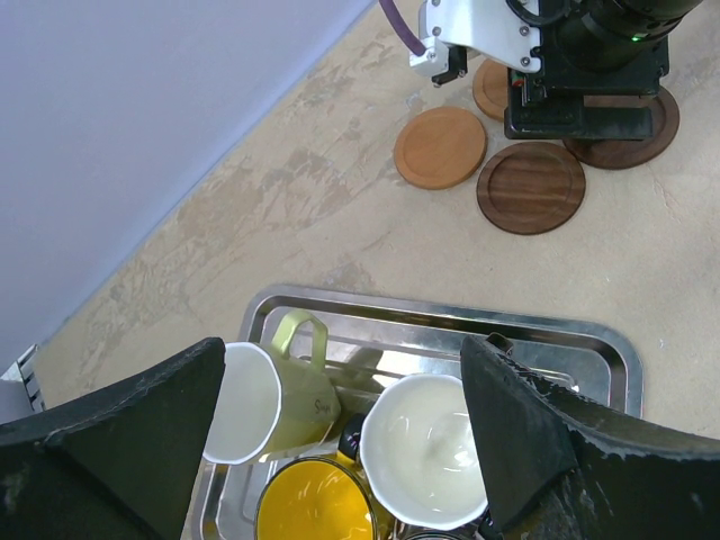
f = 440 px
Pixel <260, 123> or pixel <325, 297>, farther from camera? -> Pixel <260, 123>, it's more distant.
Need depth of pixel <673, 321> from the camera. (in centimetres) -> It's 31.9 centimetres away.
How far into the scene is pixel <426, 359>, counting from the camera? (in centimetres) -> Looks like 37.6 centimetres.
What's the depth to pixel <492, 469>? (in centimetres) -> Pixel <492, 469> sits about 11.3 centimetres away.
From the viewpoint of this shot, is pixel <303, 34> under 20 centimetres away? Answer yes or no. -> no
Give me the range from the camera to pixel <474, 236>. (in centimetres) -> Roughly 39.3 centimetres.
